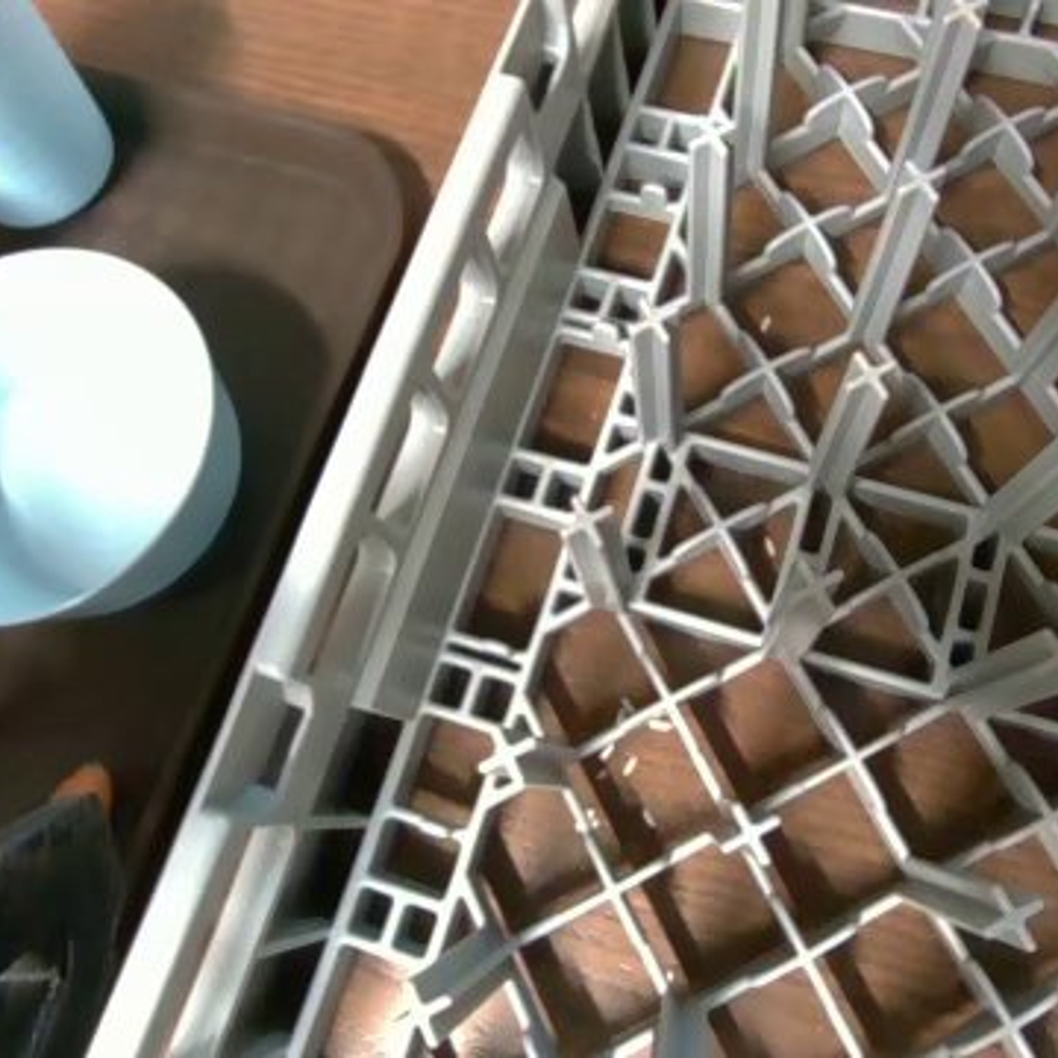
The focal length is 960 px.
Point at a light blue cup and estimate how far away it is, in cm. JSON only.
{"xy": [36, 439], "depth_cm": 32.7}
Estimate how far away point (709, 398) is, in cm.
30.9
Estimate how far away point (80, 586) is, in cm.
31.4
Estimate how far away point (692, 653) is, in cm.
28.7
